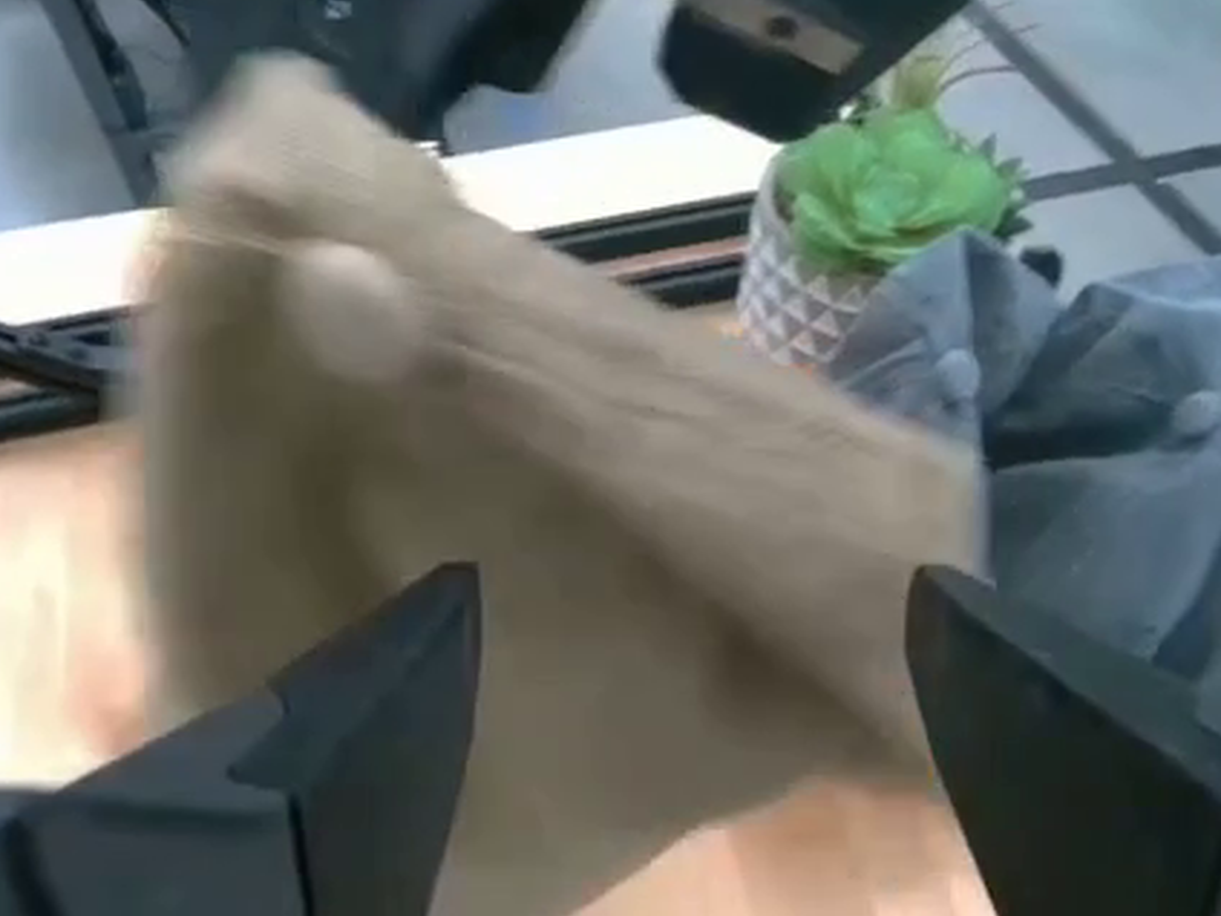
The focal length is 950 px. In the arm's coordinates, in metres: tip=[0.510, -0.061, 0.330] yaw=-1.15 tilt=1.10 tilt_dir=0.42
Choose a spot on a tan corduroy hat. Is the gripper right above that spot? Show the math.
Tan corduroy hat: pixel (522, 534)
Where the gripper would land: below the picture
Gap right in the picture ≈ -0.022 m
Gap up in the picture ≈ 0.023 m
Picture right, in the arm's axes = (cos(yaw), sin(yaw)) = (cos(-1.15), sin(-1.15)) = (0.408, -0.913)
Picture up, in the arm's axes = (-sin(yaw), cos(yaw)) = (0.913, 0.408)
Move = gap right × picture right + gap up × picture up = -0.022 × (0.408, -0.913) + 0.023 × (0.913, 0.408) = (0.012, 0.029) m
Goal = tip + move = (0.510, -0.061) + (0.012, 0.029) = (0.522, -0.032) m
Distance to move = √(0.012² + 0.029²) = 0.031 m
Lined up (within 0.02 m)? 0.031 ≥ 0.02, so no
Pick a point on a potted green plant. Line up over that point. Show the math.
Potted green plant: pixel (894, 185)
Where the gripper would land: below the picture
Gap right in the picture ≈ 0.119 m
Gap up in the picture ≈ 0.322 m
Picture right, in the arm's axes = (cos(yaw), sin(yaw)) = (cos(-1.15), sin(-1.15)) = (0.408, -0.913)
Picture up, in the arm's axes = (-sin(yaw), cos(yaw)) = (0.913, 0.408)
Move = gap right × picture right + gap up × picture up = 0.119 × (0.408, -0.913) + 0.322 × (0.913, 0.408) = (0.343, 0.023) m
Goal = tip + move = (0.510, -0.061) + (0.343, 0.023) = (0.853, -0.038) m
Distance to move = √(0.343² + 0.023²) = 0.344 m
Lined up already (within 0.02 m)? 0.344 ≥ 0.02, so no
